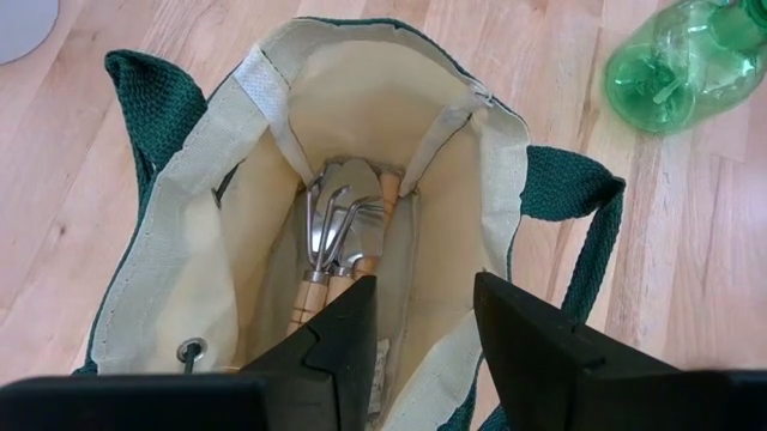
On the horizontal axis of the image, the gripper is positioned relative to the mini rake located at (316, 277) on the right.
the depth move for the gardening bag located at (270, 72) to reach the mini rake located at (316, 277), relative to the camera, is farther
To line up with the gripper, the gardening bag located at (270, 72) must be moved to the right in this image.
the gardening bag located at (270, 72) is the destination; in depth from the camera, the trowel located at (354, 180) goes closer
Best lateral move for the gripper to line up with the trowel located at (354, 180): left.
